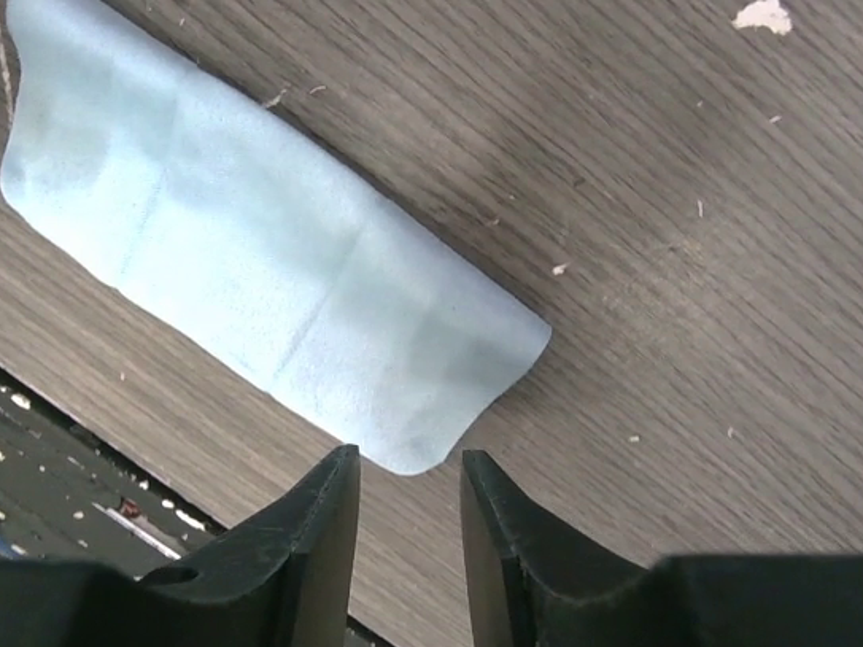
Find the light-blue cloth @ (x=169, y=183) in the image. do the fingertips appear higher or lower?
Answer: lower
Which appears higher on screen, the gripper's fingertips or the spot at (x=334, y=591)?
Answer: the gripper's fingertips
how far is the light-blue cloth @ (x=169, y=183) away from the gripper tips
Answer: 9.0 centimeters
